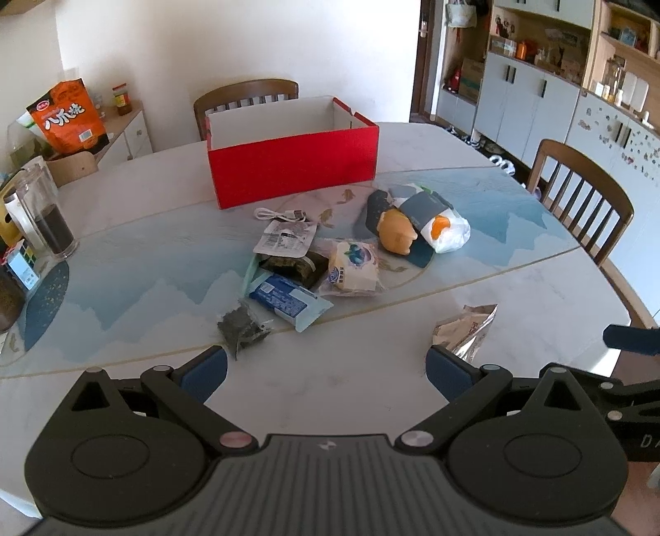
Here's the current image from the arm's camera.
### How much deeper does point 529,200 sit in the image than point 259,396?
260 millimeters.

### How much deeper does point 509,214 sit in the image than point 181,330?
173 millimeters.

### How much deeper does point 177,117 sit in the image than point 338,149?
616 millimeters.

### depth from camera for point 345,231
458 millimeters.

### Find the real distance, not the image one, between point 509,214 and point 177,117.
1309 millimeters.

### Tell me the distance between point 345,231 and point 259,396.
269 millimeters.

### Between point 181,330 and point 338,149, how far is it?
378 millimeters.

